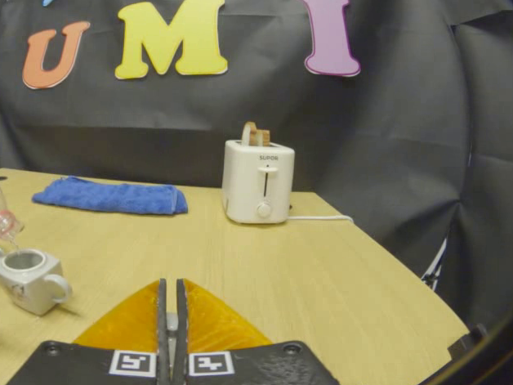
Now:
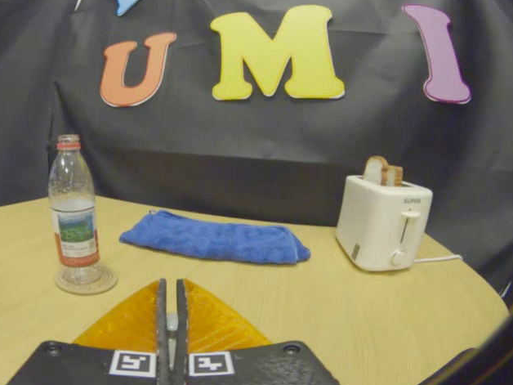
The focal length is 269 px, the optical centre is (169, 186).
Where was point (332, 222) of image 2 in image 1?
[219, 184]
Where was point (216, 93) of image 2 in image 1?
[118, 73]
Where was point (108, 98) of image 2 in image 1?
[28, 81]
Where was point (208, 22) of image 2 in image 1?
[117, 11]
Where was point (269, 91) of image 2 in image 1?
[162, 70]
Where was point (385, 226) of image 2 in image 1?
[246, 180]
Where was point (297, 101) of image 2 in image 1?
[186, 78]
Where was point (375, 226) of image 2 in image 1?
[237, 180]
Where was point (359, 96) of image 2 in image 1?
[241, 71]
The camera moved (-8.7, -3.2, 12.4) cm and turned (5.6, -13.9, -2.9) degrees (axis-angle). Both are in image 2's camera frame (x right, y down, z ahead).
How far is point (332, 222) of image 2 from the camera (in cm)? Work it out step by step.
Match in image 1: (219, 184)
Lens distortion: too large to triangulate
Depth by eye ≈ 62.0 cm
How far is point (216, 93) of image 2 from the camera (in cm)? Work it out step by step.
Match in image 1: (118, 73)
Lens distortion: too large to triangulate
Depth by eye ≈ 76.7 cm
